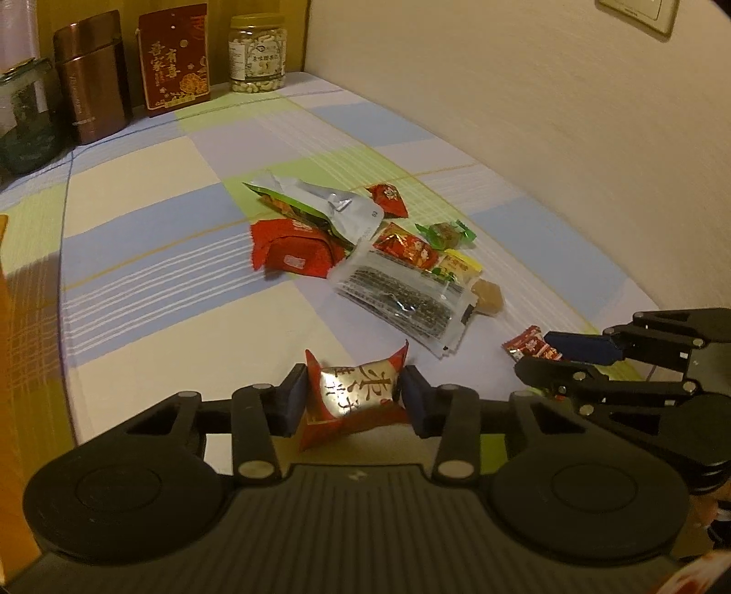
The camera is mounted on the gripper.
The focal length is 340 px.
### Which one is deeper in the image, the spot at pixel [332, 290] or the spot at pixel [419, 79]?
The spot at pixel [419, 79]

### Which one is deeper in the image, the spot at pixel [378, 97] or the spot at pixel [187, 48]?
The spot at pixel [378, 97]

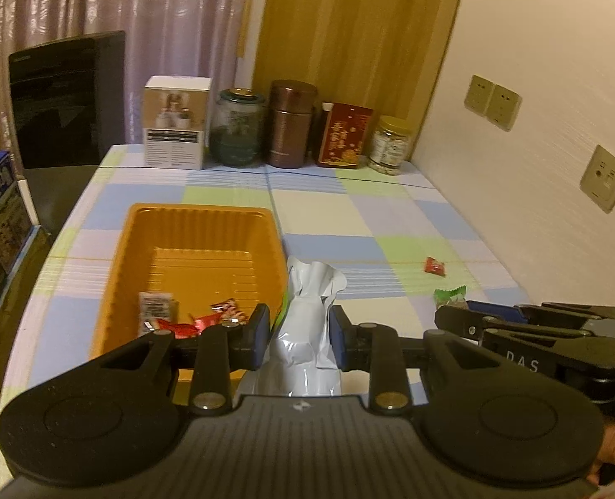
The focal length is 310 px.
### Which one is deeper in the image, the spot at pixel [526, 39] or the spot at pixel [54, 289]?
The spot at pixel [526, 39]

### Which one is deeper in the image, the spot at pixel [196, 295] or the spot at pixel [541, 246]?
The spot at pixel [541, 246]

